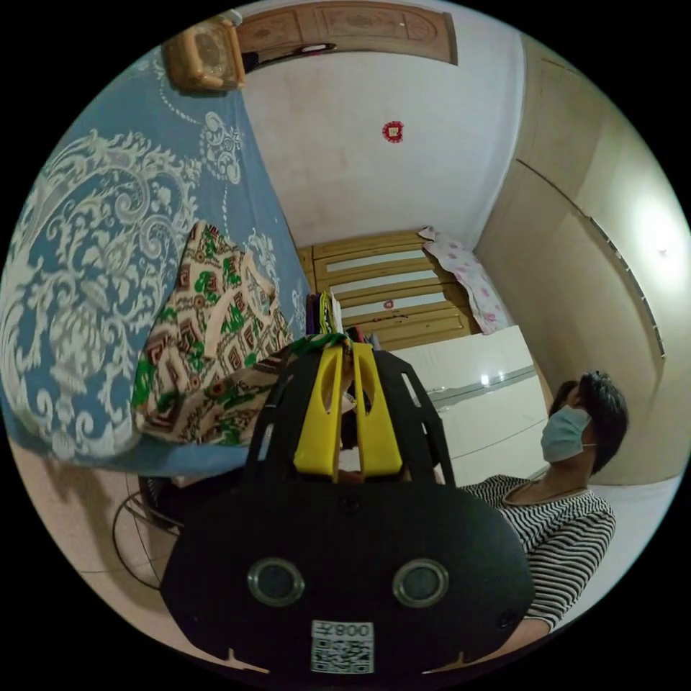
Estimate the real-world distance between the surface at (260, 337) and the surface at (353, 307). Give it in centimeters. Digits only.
269.9

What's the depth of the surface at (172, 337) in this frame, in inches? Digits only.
12.2

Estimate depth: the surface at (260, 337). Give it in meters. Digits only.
0.744

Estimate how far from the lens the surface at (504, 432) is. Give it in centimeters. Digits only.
215.3

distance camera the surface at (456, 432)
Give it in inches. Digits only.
90.7

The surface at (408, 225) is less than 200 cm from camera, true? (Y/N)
N

